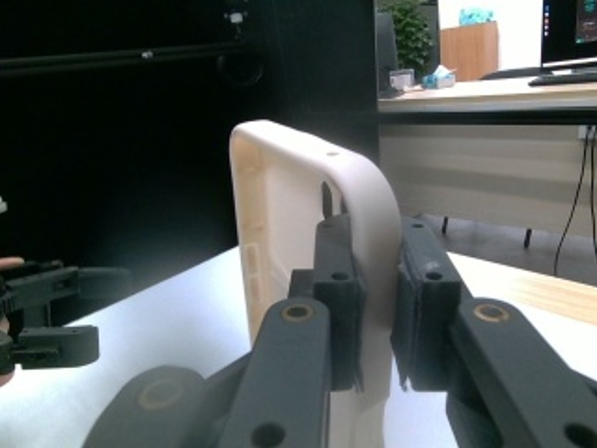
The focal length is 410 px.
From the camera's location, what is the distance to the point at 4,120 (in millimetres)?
1105

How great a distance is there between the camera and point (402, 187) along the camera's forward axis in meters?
1.785

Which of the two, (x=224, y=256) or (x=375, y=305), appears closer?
(x=375, y=305)

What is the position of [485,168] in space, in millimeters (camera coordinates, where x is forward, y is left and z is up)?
(1469, -707, 208)

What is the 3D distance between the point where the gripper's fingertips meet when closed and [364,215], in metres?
0.024

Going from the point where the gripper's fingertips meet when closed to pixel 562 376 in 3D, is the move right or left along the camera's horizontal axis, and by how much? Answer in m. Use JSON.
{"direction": "right", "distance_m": 0.018}

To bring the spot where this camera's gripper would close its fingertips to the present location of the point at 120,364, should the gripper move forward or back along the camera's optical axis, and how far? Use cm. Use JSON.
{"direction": "forward", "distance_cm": 31.9}

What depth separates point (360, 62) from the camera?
1.315 metres

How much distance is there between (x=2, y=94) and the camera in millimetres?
1093

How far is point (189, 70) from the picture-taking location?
4.657 feet

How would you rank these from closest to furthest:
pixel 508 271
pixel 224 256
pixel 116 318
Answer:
pixel 508 271
pixel 116 318
pixel 224 256

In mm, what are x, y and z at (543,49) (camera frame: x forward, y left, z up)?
(1493, -957, 682)

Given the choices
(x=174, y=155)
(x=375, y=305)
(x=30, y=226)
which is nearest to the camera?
(x=375, y=305)

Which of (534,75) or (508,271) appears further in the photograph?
(534,75)

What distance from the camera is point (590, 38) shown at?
4.484 feet

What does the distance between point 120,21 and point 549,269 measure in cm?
176.1

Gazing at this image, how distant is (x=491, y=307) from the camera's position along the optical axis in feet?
0.235

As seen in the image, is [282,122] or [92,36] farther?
[282,122]

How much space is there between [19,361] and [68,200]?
112.3 centimetres

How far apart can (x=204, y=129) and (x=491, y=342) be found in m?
1.523

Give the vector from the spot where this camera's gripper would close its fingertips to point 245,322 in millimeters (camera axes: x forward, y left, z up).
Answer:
(343, 76, -102)

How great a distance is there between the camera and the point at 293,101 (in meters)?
1.558

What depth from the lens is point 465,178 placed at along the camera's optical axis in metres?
1.541

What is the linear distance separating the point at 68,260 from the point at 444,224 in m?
1.665

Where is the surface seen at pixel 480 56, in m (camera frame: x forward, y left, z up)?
(3.933, -1.840, 1.692)

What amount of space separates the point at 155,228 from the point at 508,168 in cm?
126.2

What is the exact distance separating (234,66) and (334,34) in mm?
412
